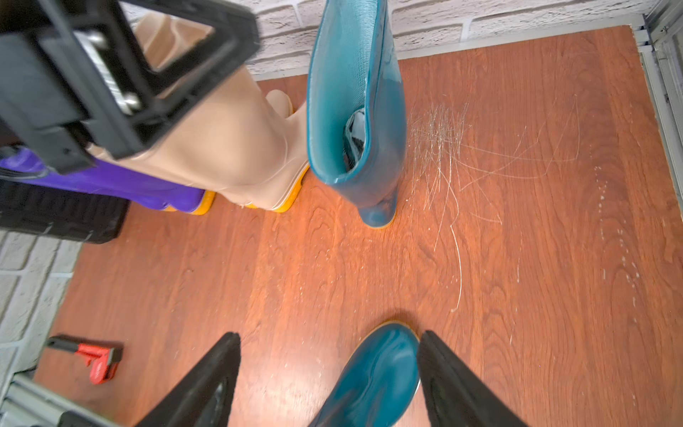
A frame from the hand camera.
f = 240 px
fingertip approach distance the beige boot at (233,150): 24 cm.
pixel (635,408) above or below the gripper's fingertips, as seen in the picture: Below.
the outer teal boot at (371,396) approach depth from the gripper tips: 11 cm.
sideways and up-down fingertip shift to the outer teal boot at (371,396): Right: 5 cm, then down: 24 cm.
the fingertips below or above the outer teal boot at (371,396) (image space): Above.
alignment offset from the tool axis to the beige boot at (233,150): Left: 12 cm, then up: 2 cm.
